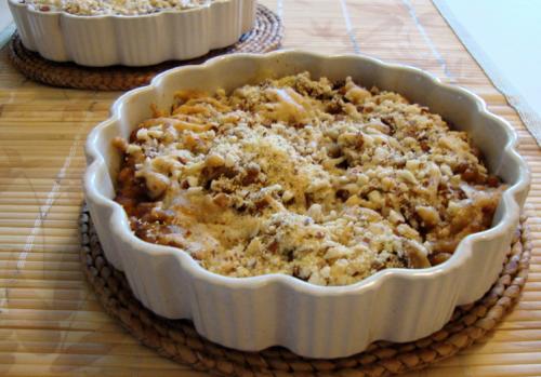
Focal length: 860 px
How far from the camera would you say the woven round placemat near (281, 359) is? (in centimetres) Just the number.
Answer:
49.0
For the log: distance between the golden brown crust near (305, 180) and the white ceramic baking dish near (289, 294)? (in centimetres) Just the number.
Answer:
12.2
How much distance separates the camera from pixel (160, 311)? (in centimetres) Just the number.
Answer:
50.2
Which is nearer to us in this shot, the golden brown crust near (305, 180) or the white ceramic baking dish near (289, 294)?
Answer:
white ceramic baking dish
